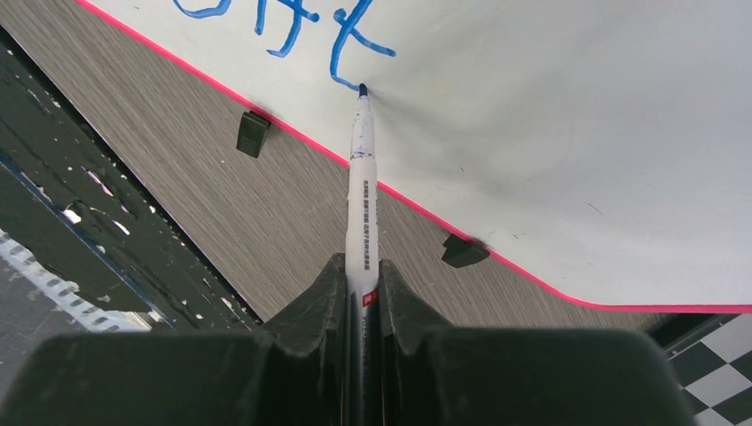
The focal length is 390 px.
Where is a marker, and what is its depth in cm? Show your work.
Pixel: (361, 295)
Edges: (345, 255), (378, 255)
Apparent size = 378 - 345 = 33 px
Actual size ~ 1.0 cm
Depth = focal length * actual size / apparent size = 390 * 1.0 / 33 = 11.8 cm
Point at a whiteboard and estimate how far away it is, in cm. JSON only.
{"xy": [562, 108], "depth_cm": 11.6}
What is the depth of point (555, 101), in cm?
11.5
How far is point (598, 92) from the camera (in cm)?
10.6
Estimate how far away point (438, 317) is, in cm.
8.7
